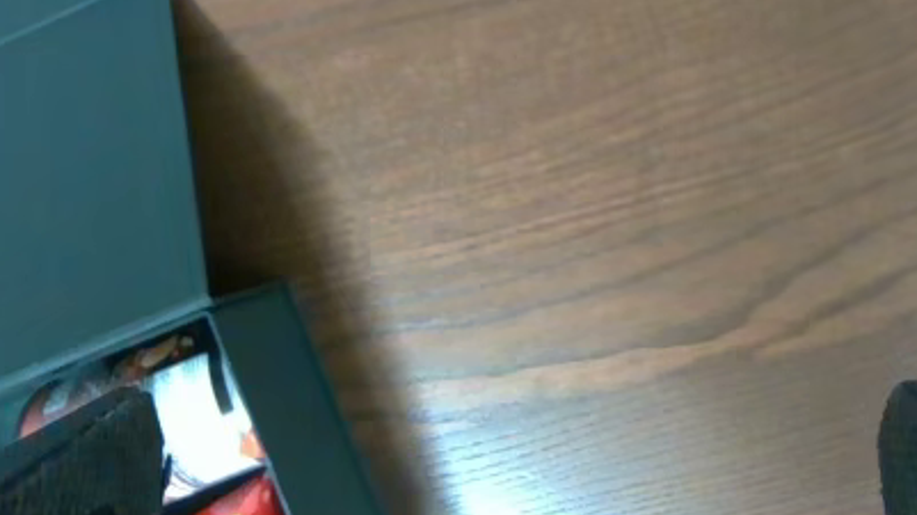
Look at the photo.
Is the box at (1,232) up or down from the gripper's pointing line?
Move down.
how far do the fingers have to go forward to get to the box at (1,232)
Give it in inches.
The box: 8.4 in.
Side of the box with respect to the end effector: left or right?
Looks like left.
